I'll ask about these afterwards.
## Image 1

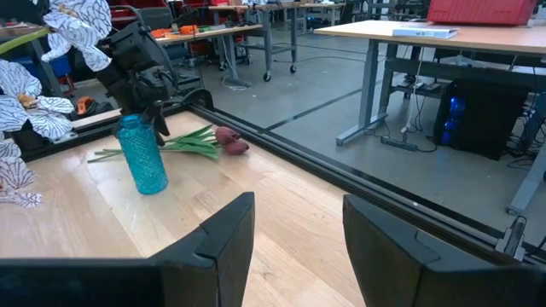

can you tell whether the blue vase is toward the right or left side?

left

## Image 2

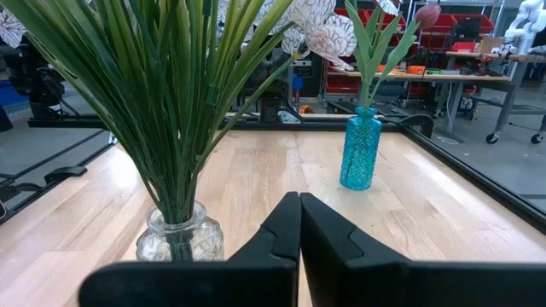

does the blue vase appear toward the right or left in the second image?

right

